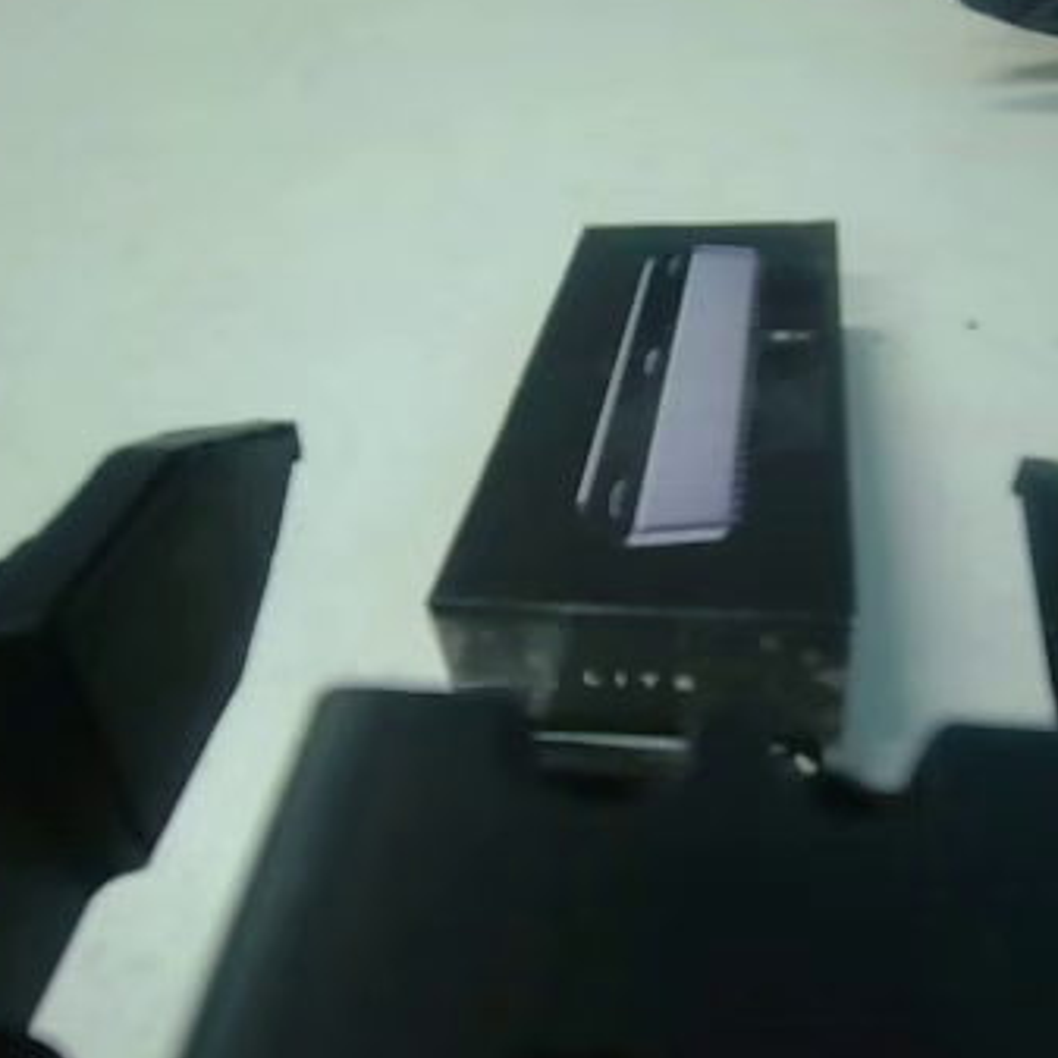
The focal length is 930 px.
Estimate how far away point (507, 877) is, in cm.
4.9
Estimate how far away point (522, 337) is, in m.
0.22
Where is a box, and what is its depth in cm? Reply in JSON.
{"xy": [651, 576], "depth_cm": 12.2}
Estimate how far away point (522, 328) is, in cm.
22.0
